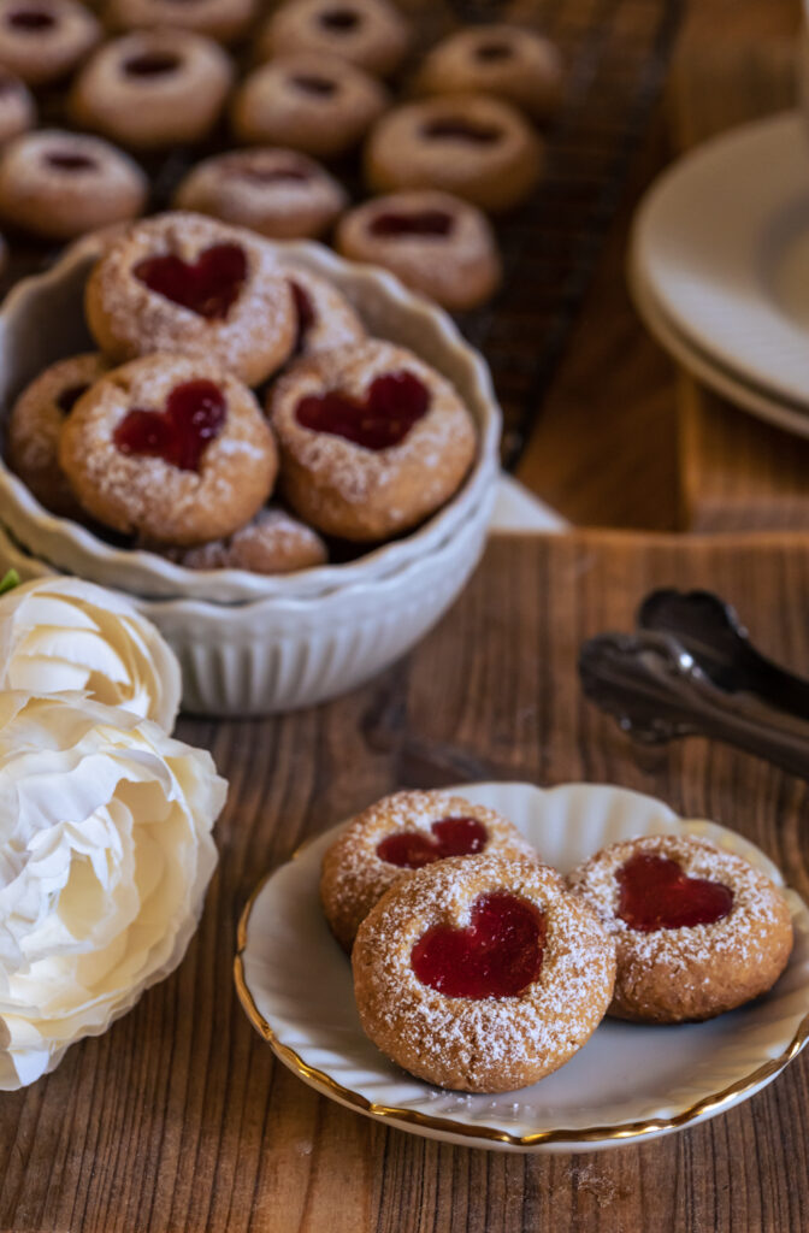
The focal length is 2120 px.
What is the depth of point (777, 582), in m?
0.557
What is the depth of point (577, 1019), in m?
0.388
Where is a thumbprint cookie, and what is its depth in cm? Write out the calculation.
Position in the image: (483, 972)
Endpoints: (354, 974), (613, 972)
Size in pixels = sqrt((613 - 354)^2 + (974 - 972)^2) = 259 px
Real size: about 4.8 cm
Depth = focal length * real size / size in pixels = 2120 * 4.8 / 259 = 39.3 cm
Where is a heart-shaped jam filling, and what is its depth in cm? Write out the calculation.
Position in the image: (368, 412)
Endpoints: (297, 420), (429, 401)
Size in pixels = sqrt((429 - 297)^2 + (420 - 401)^2) = 133 px
Real size: about 3.1 cm
Depth = focal length * real size / size in pixels = 2120 * 3.1 / 133 = 49.4 cm
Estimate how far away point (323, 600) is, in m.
0.478
